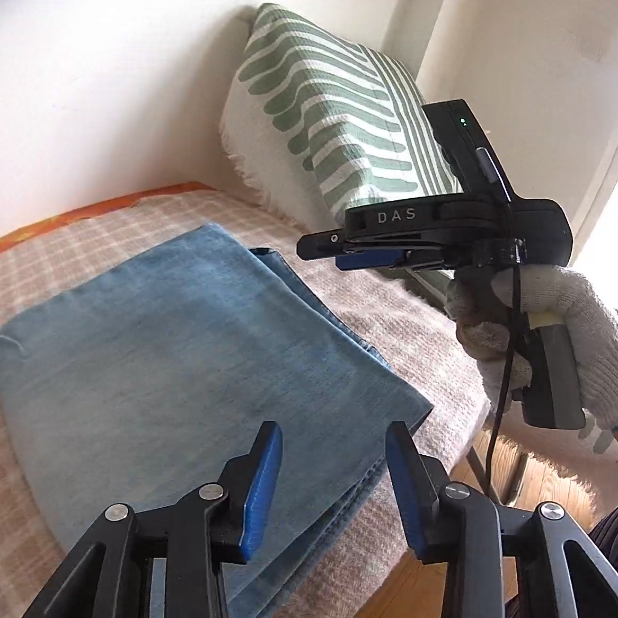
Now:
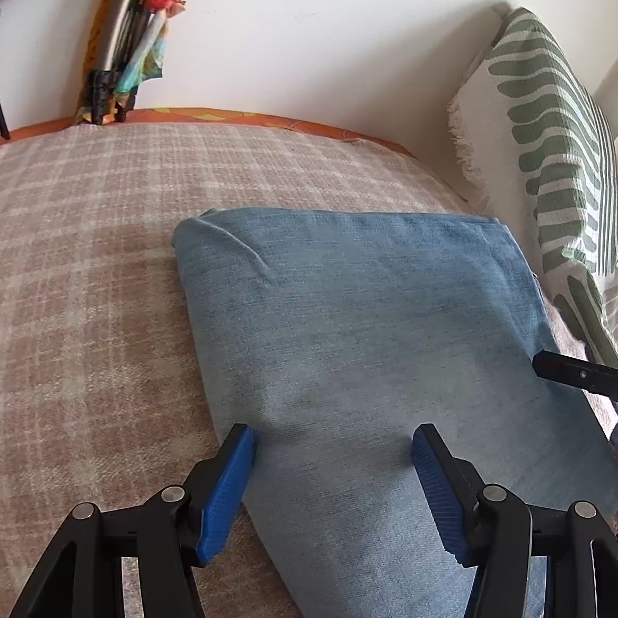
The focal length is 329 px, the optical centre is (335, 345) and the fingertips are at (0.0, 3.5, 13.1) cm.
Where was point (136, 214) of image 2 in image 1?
out of view
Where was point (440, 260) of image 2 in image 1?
[140, 287]
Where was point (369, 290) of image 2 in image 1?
[84, 342]
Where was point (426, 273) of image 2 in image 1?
[126, 304]
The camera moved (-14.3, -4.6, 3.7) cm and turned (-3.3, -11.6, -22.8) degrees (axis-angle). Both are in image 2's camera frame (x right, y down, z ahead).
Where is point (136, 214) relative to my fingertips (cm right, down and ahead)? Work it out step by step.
Match in image 1: out of view, so can't triangulate
Depth ≈ 20.1 cm
Right of the camera ≈ -15.1 cm
Down from the camera ≈ -9.9 cm
Offset = (right, down, depth) − fingertips = (-15.1, -9.9, 20.1) − (0.0, 3.5, 13.1) = (-15.1, -13.4, 7.0) cm
If I closed now, would that point be between the fingertips? no
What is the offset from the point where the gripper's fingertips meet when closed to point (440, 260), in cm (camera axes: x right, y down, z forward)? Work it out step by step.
Match in image 1: (140, 287)
Lens distortion: too large to triangulate
Depth ≈ 20.6 cm
Right of the camera ≈ 7.0 cm
Down from the camera ≈ -5.7 cm
Offset = (right, down, depth) − fingertips = (7.0, -5.7, 20.6) − (0.0, 3.5, 13.1) = (7.0, -9.2, 7.5) cm
If I closed now, would that point be between the fingertips? no
